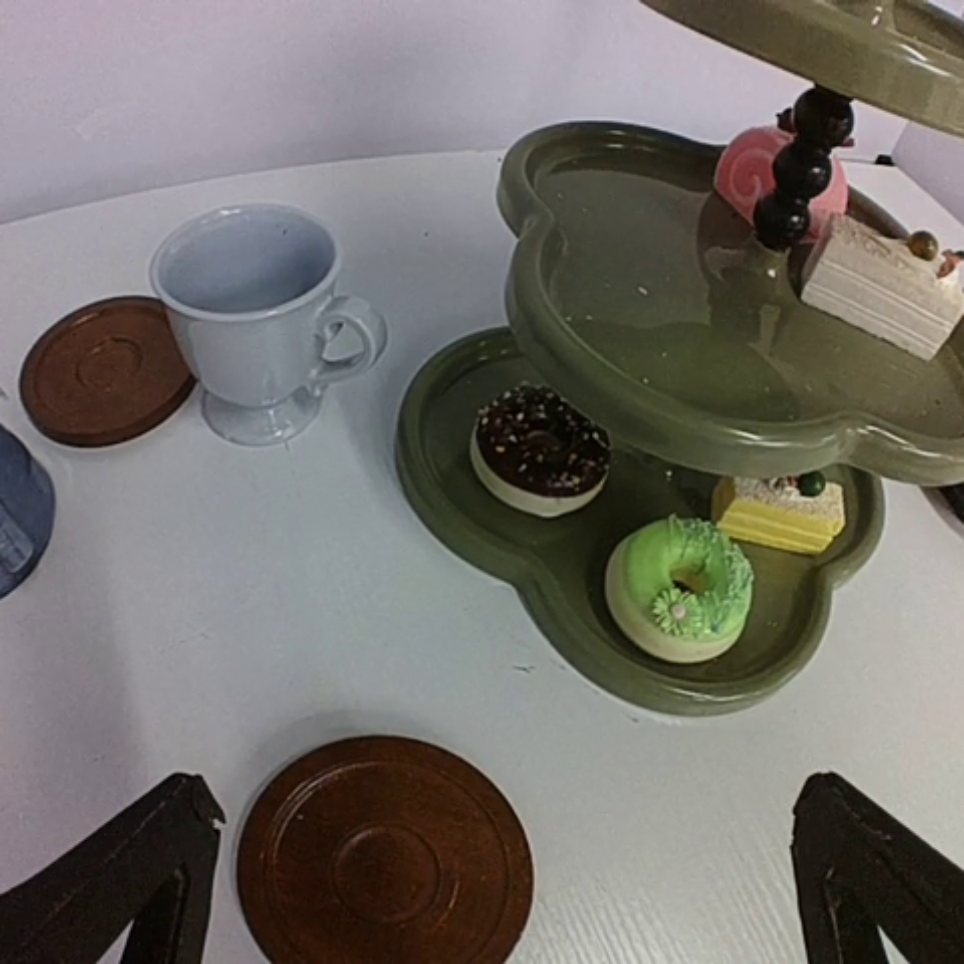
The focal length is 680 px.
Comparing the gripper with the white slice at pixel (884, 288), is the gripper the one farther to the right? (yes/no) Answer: No
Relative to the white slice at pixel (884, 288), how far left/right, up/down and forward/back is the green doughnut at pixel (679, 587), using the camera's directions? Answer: 0.072 meters left, 0.126 meters down, 0.065 meters forward
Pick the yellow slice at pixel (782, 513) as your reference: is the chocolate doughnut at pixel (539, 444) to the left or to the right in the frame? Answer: Left
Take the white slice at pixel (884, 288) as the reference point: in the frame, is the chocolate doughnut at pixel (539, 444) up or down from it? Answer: Down
